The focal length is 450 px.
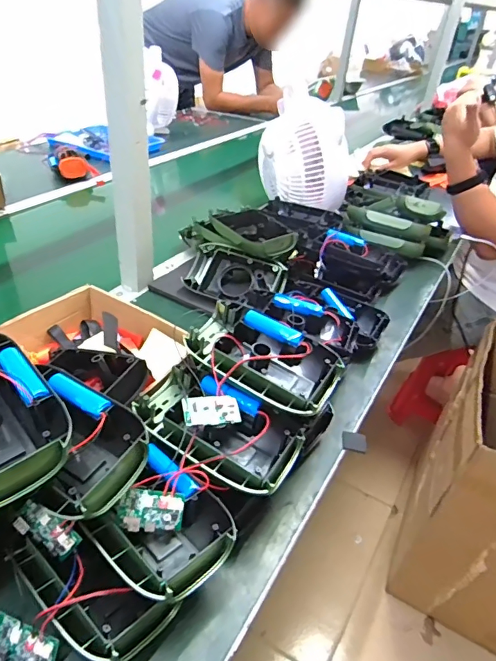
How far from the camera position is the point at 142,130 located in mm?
607

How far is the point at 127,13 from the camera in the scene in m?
0.531

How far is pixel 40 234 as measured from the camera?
1.165 metres

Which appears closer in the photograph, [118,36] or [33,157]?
[118,36]

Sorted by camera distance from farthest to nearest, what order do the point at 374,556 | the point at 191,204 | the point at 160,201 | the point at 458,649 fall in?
the point at 191,204 → the point at 160,201 → the point at 374,556 → the point at 458,649

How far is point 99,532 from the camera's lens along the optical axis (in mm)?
350

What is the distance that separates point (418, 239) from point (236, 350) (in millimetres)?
554

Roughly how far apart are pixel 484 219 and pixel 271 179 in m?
0.482

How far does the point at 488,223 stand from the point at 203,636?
0.997 m

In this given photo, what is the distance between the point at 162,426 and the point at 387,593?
3.266 ft

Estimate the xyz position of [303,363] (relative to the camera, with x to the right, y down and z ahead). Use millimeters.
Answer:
(59, 37, 499)

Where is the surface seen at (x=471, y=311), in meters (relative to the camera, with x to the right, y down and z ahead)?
(0.592, -0.050, 1.243)

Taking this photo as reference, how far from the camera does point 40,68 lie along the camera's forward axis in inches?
85.05

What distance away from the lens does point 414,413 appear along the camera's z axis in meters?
1.605

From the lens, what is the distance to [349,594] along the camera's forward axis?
1133 mm

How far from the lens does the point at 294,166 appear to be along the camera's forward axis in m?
0.910

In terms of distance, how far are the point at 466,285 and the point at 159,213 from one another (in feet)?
3.616

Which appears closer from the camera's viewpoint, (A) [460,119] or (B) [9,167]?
(A) [460,119]

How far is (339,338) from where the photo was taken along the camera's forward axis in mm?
595

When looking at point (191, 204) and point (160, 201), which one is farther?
point (191, 204)

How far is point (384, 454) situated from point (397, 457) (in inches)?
1.60

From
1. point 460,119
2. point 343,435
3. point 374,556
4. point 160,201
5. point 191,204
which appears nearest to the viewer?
point 343,435

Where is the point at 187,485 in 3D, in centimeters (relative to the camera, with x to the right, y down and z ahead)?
(-5.3, 13.4, 38.6)
